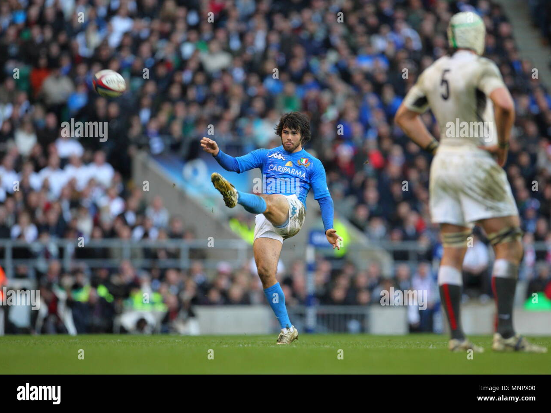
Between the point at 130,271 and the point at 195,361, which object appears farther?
the point at 130,271

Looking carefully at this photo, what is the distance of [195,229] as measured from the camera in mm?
20454

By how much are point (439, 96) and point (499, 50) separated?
60.5ft

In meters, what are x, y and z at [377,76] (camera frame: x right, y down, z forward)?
(2.59, -3.30, 23.70)

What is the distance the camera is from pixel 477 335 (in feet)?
58.2

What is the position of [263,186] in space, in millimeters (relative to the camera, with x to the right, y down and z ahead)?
(-136, -235, 10945)

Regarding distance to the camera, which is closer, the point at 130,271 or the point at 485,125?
the point at 485,125

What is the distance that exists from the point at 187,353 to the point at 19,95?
13.5 m

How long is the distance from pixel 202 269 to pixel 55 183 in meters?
3.67

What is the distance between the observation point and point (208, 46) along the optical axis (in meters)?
23.3

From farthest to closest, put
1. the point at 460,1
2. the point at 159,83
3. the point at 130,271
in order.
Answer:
the point at 460,1 > the point at 159,83 > the point at 130,271

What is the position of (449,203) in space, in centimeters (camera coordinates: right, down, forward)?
(160, -3, 862)

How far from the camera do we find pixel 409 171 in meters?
21.5

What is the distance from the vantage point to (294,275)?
18953 millimetres

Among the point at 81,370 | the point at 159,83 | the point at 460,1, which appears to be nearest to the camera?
the point at 81,370

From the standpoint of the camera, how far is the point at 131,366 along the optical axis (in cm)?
796

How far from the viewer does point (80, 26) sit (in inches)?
900

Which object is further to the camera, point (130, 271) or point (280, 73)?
point (280, 73)

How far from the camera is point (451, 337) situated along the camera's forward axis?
339 inches

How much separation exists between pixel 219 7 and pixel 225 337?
13.1 meters

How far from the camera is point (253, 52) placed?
923 inches

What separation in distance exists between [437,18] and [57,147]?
12243 mm

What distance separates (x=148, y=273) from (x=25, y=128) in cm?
467
